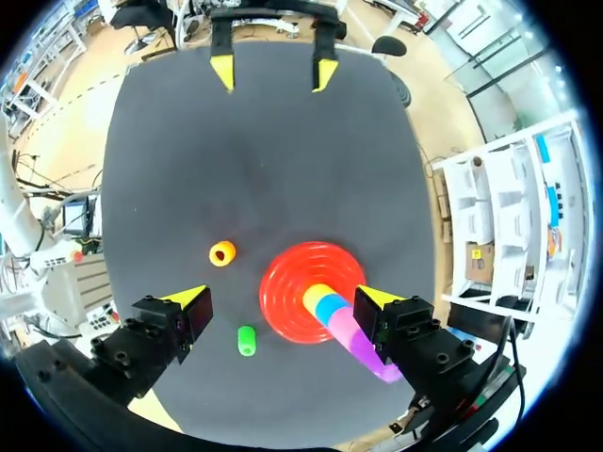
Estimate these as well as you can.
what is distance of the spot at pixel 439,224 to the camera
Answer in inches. about 47.2 inches
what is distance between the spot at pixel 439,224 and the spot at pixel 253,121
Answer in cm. about 150.2 centimetres
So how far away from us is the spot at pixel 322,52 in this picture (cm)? about 14.6 centimetres
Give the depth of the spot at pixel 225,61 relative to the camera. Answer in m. about 0.132 metres
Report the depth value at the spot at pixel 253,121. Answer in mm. about 303 millimetres
